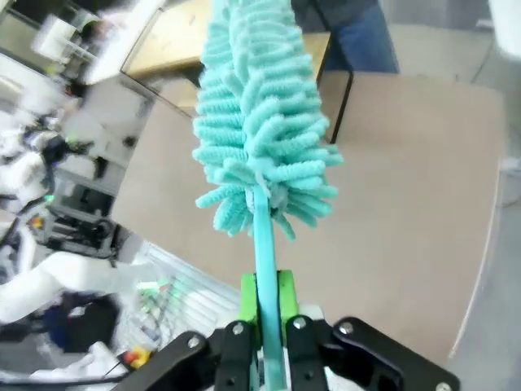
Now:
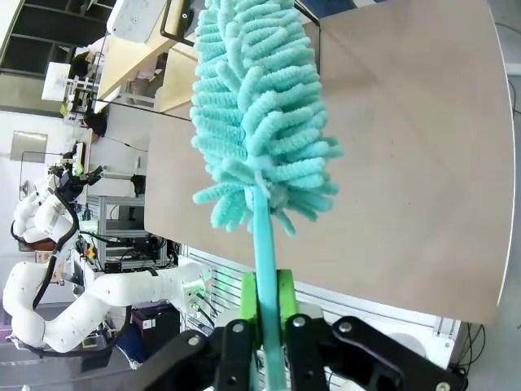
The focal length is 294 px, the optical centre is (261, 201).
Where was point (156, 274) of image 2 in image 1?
[115, 266]
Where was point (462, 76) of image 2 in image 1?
[465, 168]
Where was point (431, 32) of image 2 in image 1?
[449, 122]
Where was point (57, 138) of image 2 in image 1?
[34, 95]
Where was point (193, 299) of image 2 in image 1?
[144, 300]
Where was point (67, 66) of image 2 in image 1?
[72, 28]
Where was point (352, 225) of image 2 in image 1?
[338, 268]
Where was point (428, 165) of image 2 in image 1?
[418, 233]
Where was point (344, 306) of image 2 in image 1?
hidden
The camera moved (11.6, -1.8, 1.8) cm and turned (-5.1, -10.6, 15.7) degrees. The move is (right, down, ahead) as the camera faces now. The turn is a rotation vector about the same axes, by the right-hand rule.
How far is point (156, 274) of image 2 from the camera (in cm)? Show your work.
Same point in image 1: (115, 266)
Lens distortion: too large to triangulate
Depth by eye ≈ 97.1 cm
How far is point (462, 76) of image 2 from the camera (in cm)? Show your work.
Same point in image 1: (465, 168)
Lens distortion: too large to triangulate
Depth by eye ≈ 38.0 cm
